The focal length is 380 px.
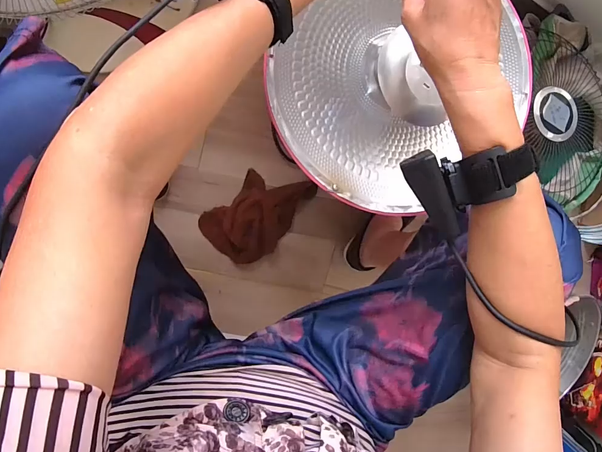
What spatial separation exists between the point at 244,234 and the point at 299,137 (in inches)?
11.65

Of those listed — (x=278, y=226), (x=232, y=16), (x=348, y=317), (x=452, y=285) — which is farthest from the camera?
(x=278, y=226)

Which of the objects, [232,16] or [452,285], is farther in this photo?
[452,285]

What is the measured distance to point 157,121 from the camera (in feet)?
0.613

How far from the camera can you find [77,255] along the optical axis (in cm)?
14.2

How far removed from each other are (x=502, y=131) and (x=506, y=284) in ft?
0.363

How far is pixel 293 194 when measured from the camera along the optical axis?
2.352ft

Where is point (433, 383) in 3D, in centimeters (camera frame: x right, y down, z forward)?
(13.5, 16.2, 34.4)

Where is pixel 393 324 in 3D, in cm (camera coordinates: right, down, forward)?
(10.0, 10.8, 39.1)

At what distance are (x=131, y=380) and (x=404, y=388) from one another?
0.279 m

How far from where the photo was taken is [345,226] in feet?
2.492

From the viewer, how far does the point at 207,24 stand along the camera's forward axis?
21.5 centimetres

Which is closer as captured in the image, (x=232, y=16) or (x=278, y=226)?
(x=232, y=16)

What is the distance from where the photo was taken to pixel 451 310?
0.343 metres

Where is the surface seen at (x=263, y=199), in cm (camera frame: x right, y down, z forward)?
(-6.6, -4.7, 66.1)

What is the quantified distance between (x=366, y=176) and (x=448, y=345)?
0.228 metres

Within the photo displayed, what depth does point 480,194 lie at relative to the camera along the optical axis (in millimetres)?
247

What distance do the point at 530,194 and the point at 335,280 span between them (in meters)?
0.565

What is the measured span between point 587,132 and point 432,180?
61.4 cm

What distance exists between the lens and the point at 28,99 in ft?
0.559

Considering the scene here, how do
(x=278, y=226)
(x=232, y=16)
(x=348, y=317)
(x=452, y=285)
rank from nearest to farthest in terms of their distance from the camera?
1. (x=232, y=16)
2. (x=452, y=285)
3. (x=348, y=317)
4. (x=278, y=226)

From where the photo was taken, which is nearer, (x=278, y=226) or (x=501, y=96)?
(x=501, y=96)

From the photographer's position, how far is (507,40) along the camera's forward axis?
395mm
